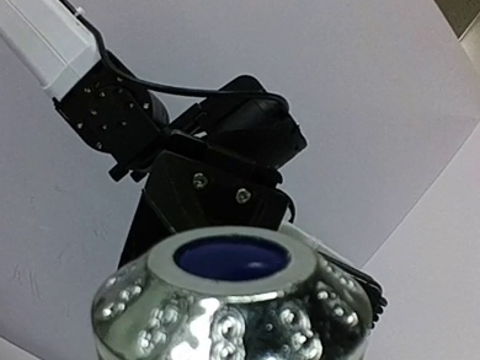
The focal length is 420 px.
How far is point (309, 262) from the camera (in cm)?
6.7
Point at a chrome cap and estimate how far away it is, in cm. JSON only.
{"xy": [256, 337], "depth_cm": 5.5}
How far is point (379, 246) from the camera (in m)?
0.827
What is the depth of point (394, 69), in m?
0.693
